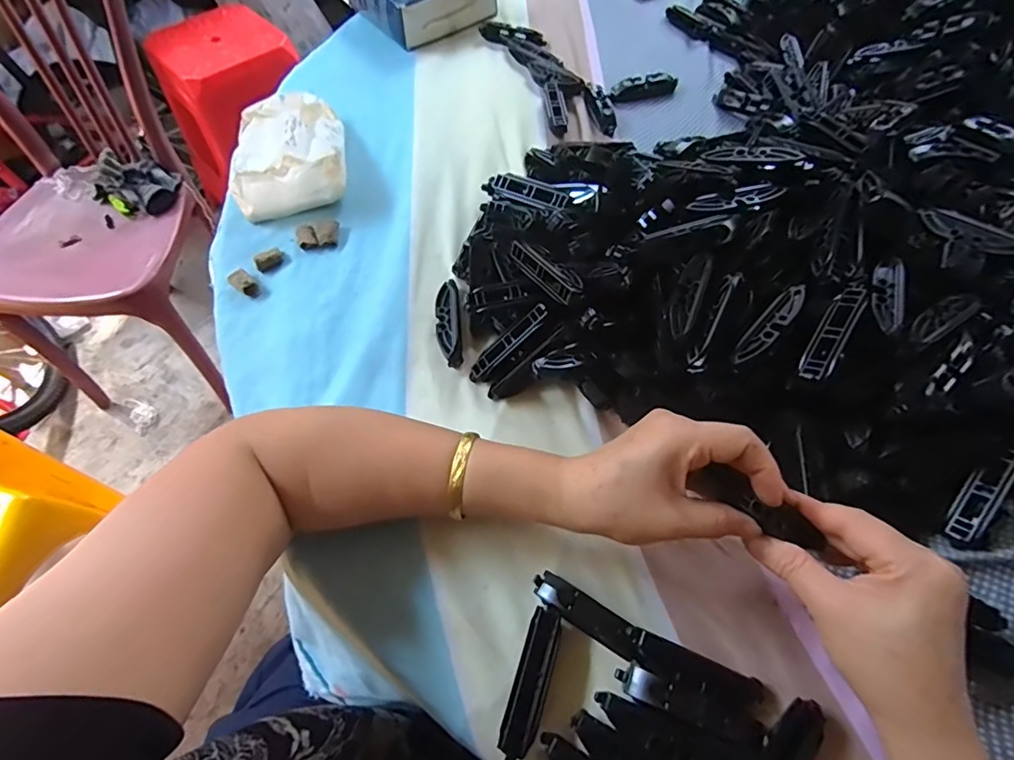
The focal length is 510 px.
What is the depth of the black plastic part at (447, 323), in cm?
41.2
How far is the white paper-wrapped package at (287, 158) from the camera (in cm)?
50.0
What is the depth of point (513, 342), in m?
0.38
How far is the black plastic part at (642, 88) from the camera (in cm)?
57.8
